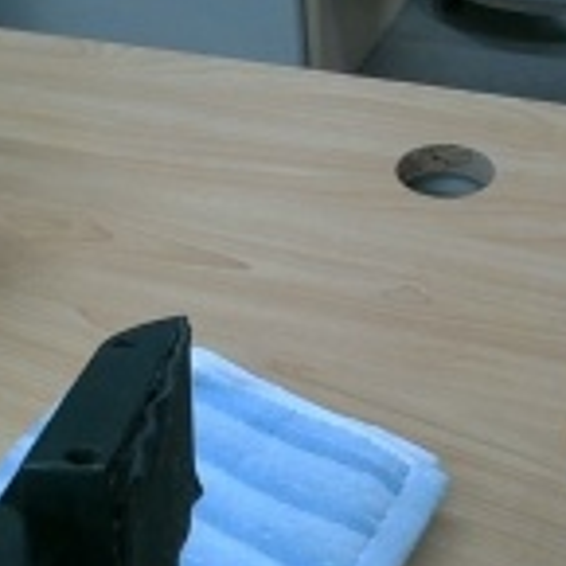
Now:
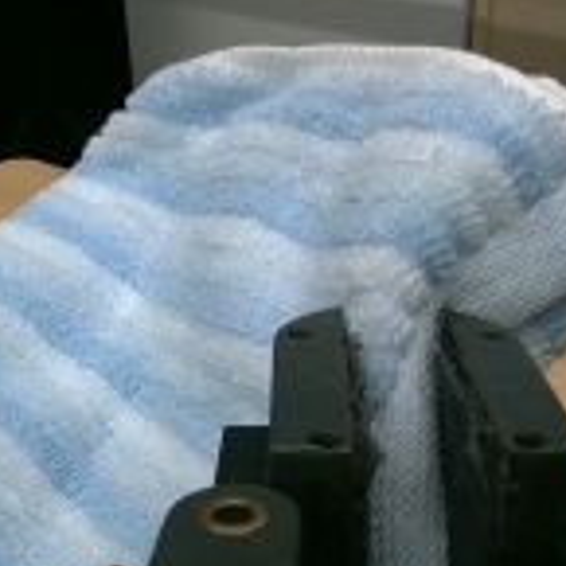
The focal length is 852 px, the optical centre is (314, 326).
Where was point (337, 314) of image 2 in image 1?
moved
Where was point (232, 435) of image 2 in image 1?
on the gripper
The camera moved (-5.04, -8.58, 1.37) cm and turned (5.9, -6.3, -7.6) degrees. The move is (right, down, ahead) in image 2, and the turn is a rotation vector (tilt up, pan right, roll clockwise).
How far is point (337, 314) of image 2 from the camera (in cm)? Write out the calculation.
Same point in image 1: it moved, so can't triangulate
Depth ≈ 11.3 cm
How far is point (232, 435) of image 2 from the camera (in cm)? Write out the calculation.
Same point in image 1: it moves with the camera, so can't triangulate
Depth ≈ 9.0 cm
